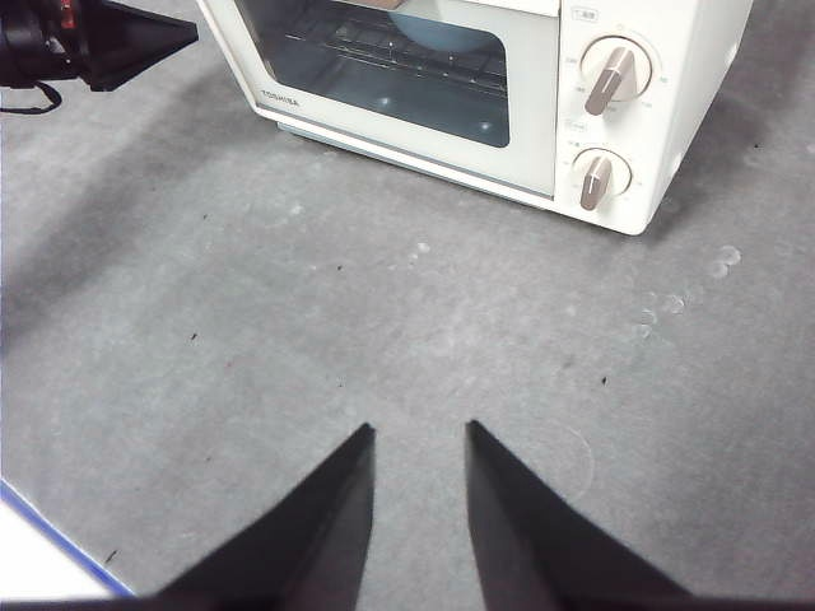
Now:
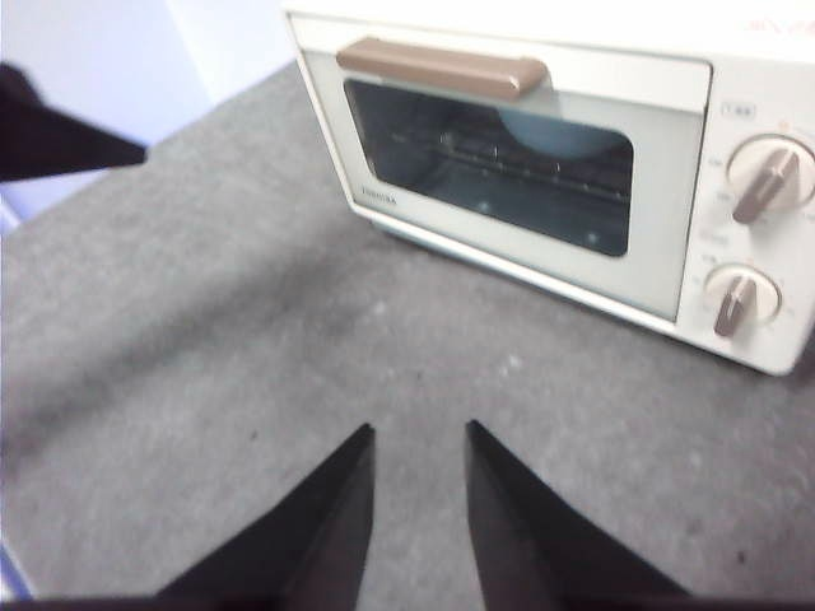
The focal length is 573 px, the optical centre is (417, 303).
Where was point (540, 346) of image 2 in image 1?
[444, 231]
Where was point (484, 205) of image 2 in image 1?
[385, 101]
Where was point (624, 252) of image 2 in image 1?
[508, 143]
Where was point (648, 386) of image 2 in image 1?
[534, 256]
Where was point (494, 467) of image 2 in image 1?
on the gripper
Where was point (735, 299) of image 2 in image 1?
[594, 178]
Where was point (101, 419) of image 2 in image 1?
[41, 338]
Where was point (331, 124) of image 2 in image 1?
[224, 26]
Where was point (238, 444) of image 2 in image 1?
[181, 345]
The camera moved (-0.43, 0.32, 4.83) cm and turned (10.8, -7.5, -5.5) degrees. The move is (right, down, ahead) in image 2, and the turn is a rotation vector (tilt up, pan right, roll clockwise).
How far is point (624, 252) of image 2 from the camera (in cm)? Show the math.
Match in image 1: (508, 143)
Lens distortion: small
With the camera's turn undone = (508, 143) rotated by (-10.8, 7.5, 5.5) degrees = (593, 265)
Shift in x = 593 - 624 = -31 px
Pixels from centre = 593 - 417 = 176 px
Depth = (focal length * move right - pixels from centre * move ahead) / shift = (573 * (-0.43) - 176 * 4.83) / (-31) = (-246.39 - 850.08) / (-31) = -1096.47 / (-31) = 35.4 cm
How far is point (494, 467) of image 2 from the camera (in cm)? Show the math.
Match in image 1: it moves with the camera, so can't triangulate
Estimated depth ≈ 9.9 cm
